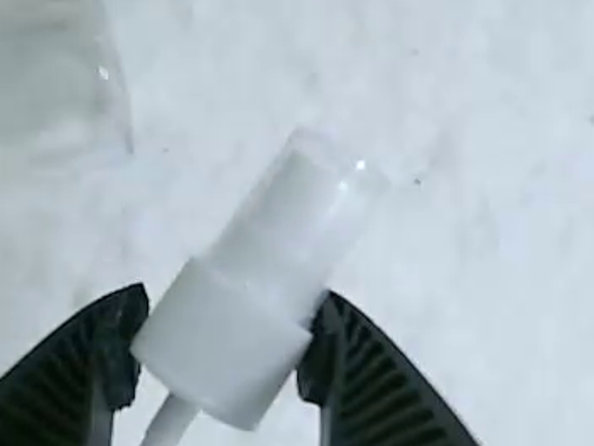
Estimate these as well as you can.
Input: Where along the depth axis is pixel <552, 195>, counting from the camera?
Output: ~227mm
Input: Pixel <223, 48> — depth?
Output: ~203mm
Input: please estimate depth for pixel <515, 424>
Output: ~241mm
Input: Given 100mm, is pixel <436, 190> nearer the camera than that? True or false?
Output: false
Input: Compute the depth of pixel <304, 333> in camera coordinates.
Output: ~123mm
Input: How far into the scene is pixel <90, 157>, counting from the camera?
Output: ~202mm
Input: Estimate depth: pixel <318, 379>.
Output: ~119mm
